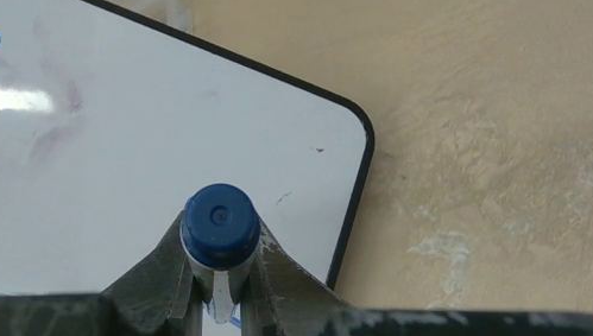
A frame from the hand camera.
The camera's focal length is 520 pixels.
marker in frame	1
